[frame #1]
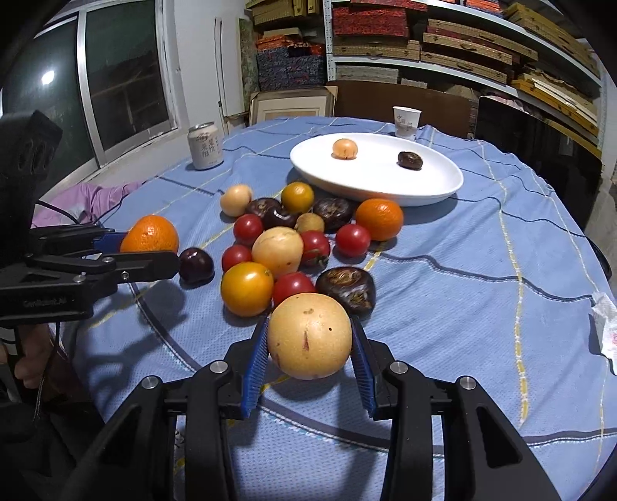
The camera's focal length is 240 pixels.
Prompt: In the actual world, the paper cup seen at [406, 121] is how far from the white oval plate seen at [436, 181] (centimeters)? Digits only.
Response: 29.2

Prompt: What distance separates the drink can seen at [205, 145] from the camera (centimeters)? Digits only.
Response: 38.2

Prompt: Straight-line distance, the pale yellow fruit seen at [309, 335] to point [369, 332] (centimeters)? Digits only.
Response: 7.3

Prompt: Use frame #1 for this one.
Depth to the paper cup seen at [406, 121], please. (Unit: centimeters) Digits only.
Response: 48.0

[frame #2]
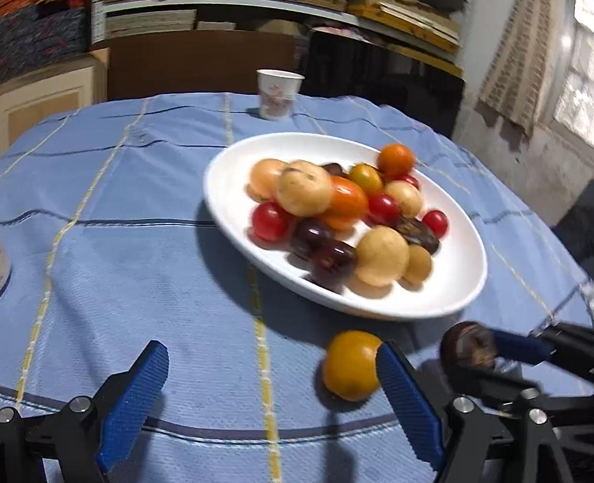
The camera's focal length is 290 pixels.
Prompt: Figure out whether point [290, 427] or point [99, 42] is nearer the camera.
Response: point [290, 427]

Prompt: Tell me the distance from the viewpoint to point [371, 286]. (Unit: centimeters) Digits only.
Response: 20.3

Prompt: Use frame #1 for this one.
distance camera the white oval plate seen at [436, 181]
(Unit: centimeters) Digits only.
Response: 30.5

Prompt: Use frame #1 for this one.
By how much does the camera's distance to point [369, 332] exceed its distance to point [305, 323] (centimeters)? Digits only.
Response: 5.6

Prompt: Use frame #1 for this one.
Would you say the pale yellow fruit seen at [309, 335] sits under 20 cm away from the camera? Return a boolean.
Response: True

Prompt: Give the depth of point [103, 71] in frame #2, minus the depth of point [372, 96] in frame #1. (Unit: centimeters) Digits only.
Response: -27.4

